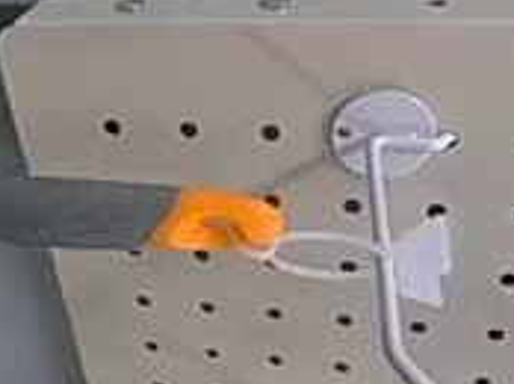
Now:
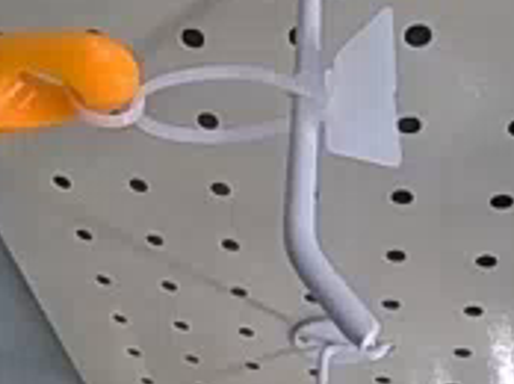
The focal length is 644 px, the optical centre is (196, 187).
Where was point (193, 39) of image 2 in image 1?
[273, 202]
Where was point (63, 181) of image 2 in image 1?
[144, 300]
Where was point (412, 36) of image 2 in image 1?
[431, 211]
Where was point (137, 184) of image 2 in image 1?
[206, 306]
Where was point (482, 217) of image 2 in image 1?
[480, 346]
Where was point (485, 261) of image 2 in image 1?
[482, 382]
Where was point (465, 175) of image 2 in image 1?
[467, 312]
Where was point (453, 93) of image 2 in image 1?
[460, 252]
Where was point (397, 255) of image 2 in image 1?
hidden
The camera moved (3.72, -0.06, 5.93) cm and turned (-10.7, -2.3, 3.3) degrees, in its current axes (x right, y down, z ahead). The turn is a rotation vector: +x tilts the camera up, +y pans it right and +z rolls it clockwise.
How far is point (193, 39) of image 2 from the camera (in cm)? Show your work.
Same point in image 1: (273, 202)
Lens distortion: small
Without the rotation = (273, 202) rotated by (10.7, 2.3, -3.3) degrees = (298, 75)
Shift in x = 298 − 193 = 105 px
Pixels from centre = 298 − 196 = 102 px
Depth = (focal length × move right − pixels from centre × move ahead) / shift = (644 × 3.72 − 102 × 5.93) / 105 = (2395.68 − 604.86) / 105 = 1790.82 / 105 = 17.1 cm
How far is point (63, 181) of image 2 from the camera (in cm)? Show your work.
Same point in image 1: (144, 300)
Lens distortion: small
Without the rotation = (144, 300) rotated by (10.7, 2.3, -3.3) degrees = (174, 181)
Shift in x = 174 − 63 = 111 px
Pixels from centre = 174 − 196 = -22 px
Depth = (focal length × move right − pixels from centre × move ahead) / shift = (644 × 3.72 − (-22) × 5.93) / 111 = (2395.68 − (-130.46)) / 111 = 2526.14 / 111 = 22.8 cm
